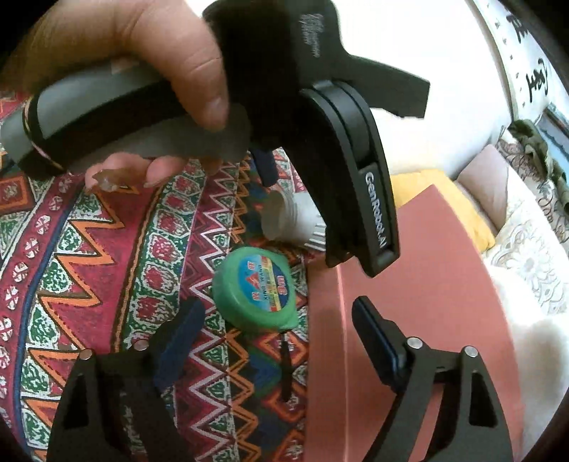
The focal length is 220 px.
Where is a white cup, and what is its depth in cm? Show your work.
Position in the image: (291, 219)
Opposite edges: (290, 243), (301, 191)
Span in the image = √((301 - 290)² + (243 - 191)²) = 53 px
Real span ≈ 4.1 cm
Distance = focal length · real span / span in the image = 220 · 4.1 / 53 = 17.0 cm
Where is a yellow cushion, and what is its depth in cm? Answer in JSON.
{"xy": [408, 185], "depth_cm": 65.8}
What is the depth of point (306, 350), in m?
0.139
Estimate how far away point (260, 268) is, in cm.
13.5
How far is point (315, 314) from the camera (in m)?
0.148
